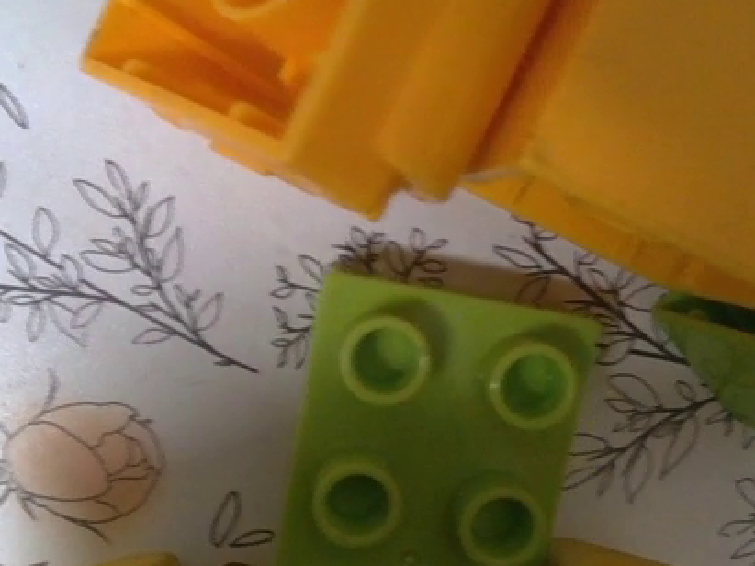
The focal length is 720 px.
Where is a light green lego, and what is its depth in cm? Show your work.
Pixel: (421, 533)
Opposite edges: (286, 506), (545, 551)
Span in the image = √((545 - 286)² + (551 - 506)²) = 263 px
Physical span ≈ 3.0 cm
Depth = focal length · physical span / span in the image = 720 · 3.0 / 263 = 8.2 cm
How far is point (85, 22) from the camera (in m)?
0.082
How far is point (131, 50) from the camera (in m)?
0.067
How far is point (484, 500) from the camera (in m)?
0.077
